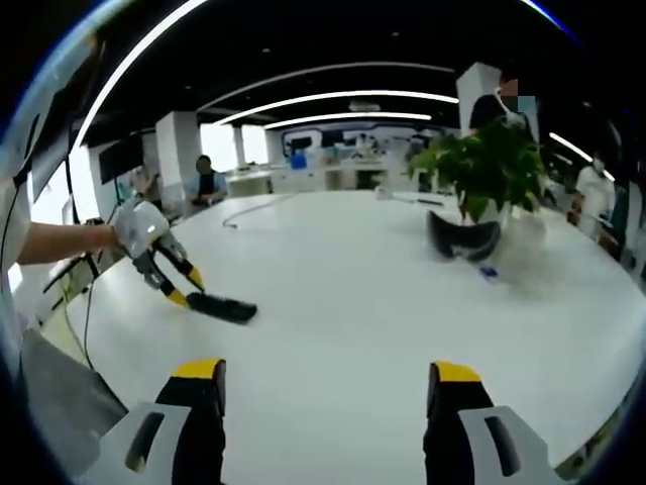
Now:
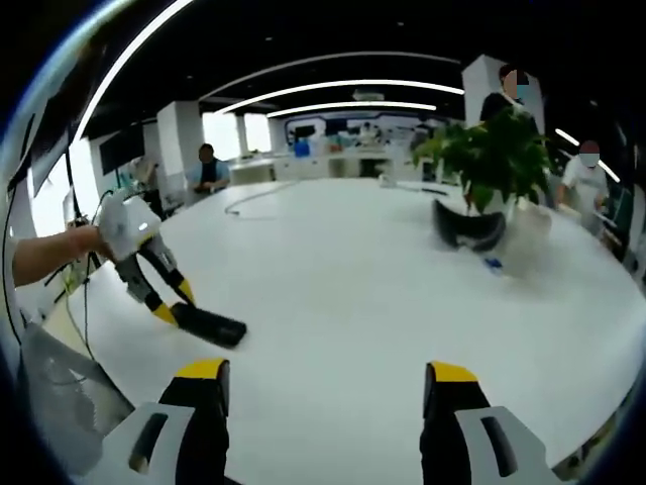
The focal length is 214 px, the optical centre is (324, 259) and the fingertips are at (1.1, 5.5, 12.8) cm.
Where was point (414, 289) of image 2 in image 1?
[409, 299]
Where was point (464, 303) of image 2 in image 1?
[460, 312]
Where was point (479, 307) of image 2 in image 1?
[475, 315]
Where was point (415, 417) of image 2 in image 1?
[417, 417]
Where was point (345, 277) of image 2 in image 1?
[341, 288]
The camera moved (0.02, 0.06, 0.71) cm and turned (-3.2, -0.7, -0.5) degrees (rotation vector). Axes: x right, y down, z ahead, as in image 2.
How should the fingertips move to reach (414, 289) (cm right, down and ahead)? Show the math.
Match in image 1: (409, 299)
Lens distortion: small
With the camera's turn undone = (409, 299) rotated by (3.2, 0.7, 0.5) degrees = (411, 288)
Parallax in x = 411 - 414 = -3 px, too small to triangulate
Estimated depth ~ 30.1 cm
Right of the camera ~ 13.6 cm
Down from the camera ~ 4.5 cm
Offset = (right, down, depth) - fingertips = (13.6, 4.5, 30.1) - (1.1, 5.5, 12.8) = (12.5, -1.0, 17.3) cm
Is that point where the fingertips would close? no
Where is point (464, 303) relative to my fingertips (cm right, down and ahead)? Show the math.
Match in image 1: (460, 312)
Lens distortion: too large to triangulate
Estimated depth ~ 26.0 cm
Right of the camera ~ 20.6 cm
Down from the camera ~ 6.4 cm
Offset = (right, down, depth) - fingertips = (20.6, 6.4, 26.0) - (1.1, 5.5, 12.8) = (19.5, 0.9, 13.2) cm
Is that point where the fingertips would close? no
